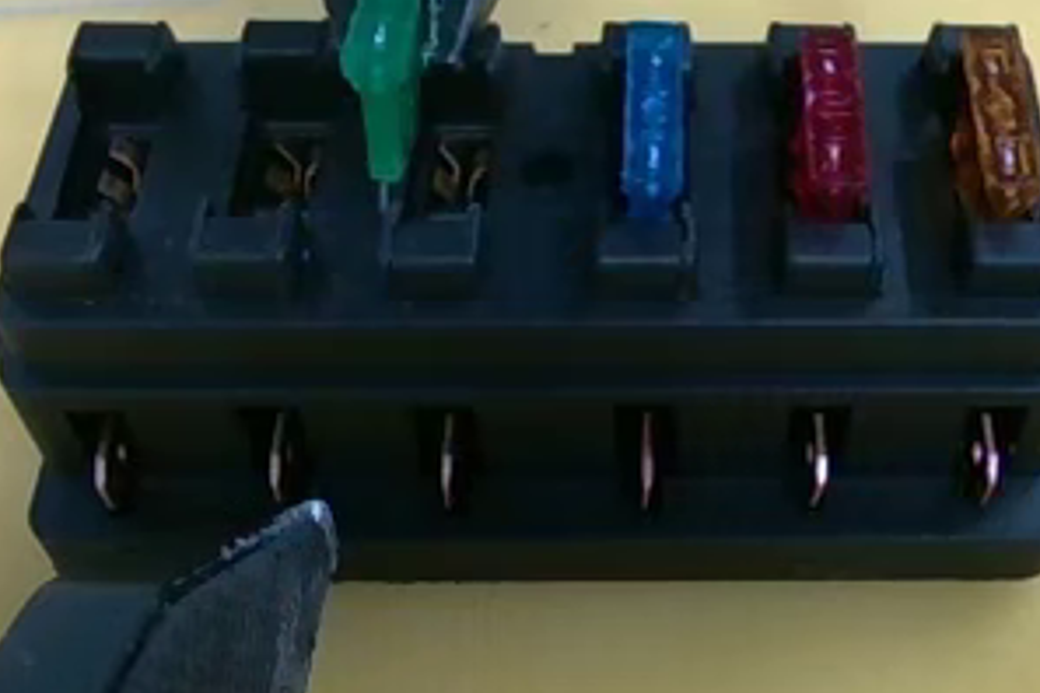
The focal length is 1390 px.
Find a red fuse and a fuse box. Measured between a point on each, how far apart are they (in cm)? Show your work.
Red fuse: at (828, 180), depth ~ 11.4 cm
Fuse box: at (688, 309), depth ~ 11.3 cm
Gap in the image plane ~ 1.6 cm
Depth gap = 11.4 - 11.3 = 0.1 cm
Total distance = sqrt(gap in the image plane**2 + depth gap**2) = sqrt(1.6**2 + 0.1**2) = 1.6 cm
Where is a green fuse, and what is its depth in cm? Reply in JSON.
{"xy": [383, 29], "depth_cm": 10.6}
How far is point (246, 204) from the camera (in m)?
0.12
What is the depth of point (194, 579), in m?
0.08
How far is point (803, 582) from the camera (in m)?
0.13
